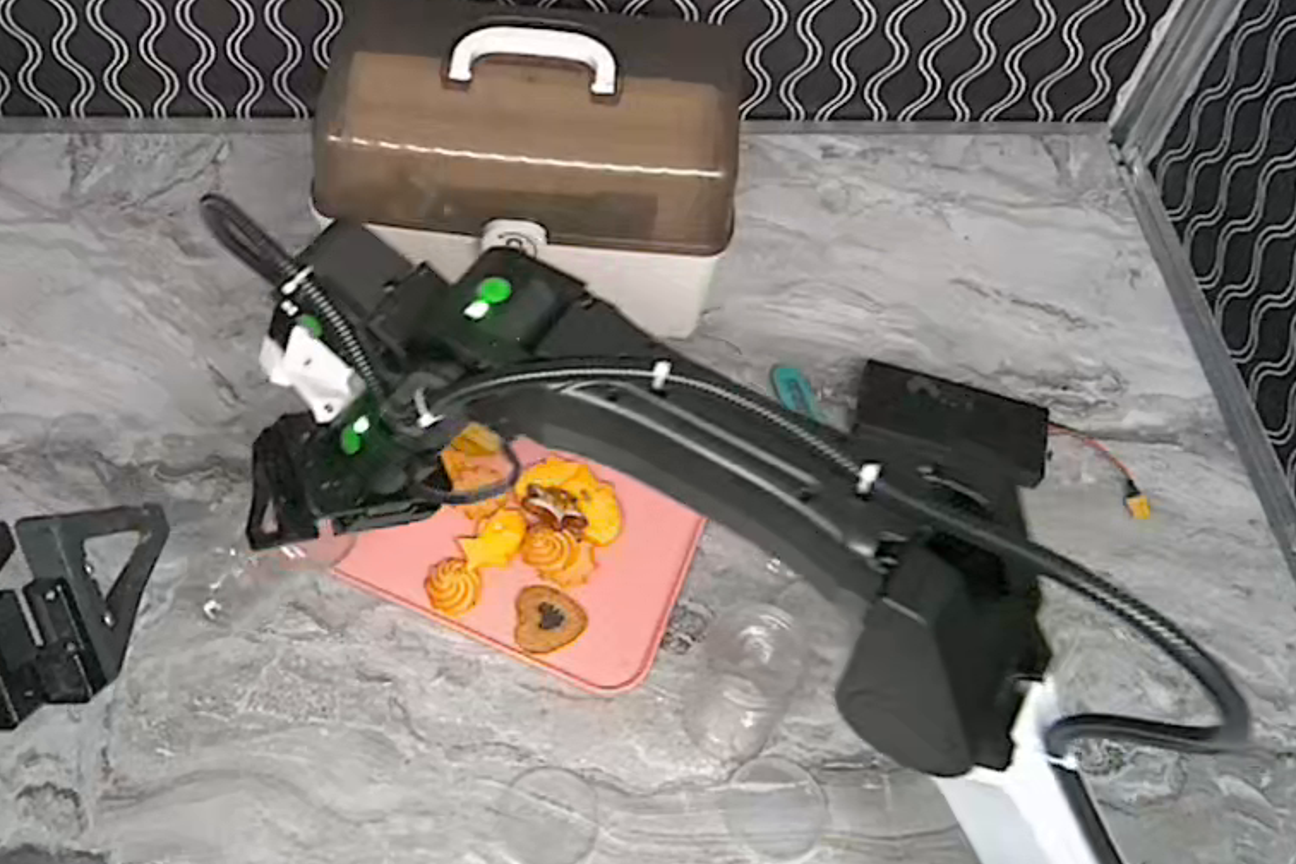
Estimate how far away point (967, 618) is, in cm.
50.4
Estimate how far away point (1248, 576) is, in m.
0.942
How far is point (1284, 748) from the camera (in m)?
0.865
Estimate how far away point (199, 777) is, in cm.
85.3
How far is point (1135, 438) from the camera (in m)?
1.017
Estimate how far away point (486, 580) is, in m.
0.934
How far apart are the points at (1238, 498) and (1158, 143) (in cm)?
40.3
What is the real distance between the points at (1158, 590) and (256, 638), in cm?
65.7
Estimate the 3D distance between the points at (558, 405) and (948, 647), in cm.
18.5
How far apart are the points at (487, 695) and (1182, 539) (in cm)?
54.0
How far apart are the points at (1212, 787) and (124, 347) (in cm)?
86.1
